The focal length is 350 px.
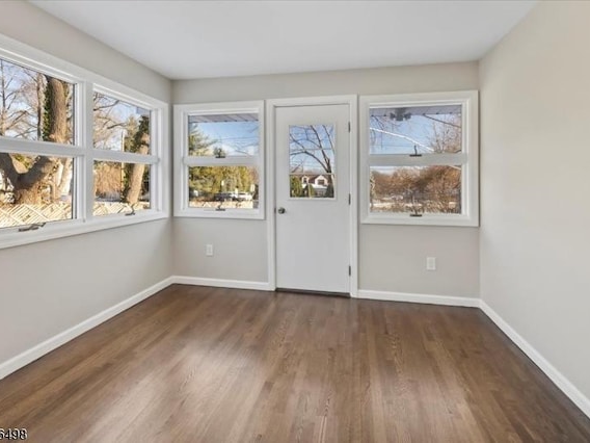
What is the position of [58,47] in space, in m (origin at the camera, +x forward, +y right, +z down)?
(2.56, -1.70, -1.25)

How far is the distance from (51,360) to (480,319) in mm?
3332

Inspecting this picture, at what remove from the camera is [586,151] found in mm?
1794

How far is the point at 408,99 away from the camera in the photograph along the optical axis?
340 centimetres

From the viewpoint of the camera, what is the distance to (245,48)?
3027mm

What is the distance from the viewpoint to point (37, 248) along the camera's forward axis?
8.02 feet

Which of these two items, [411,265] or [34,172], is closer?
[34,172]

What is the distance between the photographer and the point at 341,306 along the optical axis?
3410 millimetres

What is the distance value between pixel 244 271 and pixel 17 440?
2.43 meters

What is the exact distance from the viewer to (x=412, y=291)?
11.5 feet

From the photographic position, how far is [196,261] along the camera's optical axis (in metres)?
4.07

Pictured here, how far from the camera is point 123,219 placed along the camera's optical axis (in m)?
3.28

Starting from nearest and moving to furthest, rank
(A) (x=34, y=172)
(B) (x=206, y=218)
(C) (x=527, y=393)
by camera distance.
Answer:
(C) (x=527, y=393)
(A) (x=34, y=172)
(B) (x=206, y=218)

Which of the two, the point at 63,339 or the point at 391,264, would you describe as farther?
the point at 391,264

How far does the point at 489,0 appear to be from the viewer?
7.28 feet

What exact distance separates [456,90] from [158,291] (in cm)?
367

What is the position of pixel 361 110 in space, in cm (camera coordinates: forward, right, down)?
(351, 68, -111)

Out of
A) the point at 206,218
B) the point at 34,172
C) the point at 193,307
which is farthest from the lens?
the point at 206,218

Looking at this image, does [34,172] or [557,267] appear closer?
[557,267]

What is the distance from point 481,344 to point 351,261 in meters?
1.42

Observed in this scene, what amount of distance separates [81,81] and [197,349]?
2.26m

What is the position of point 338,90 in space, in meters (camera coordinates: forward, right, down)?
(3.56, 0.44, -1.33)

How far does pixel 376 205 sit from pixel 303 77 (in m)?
1.53
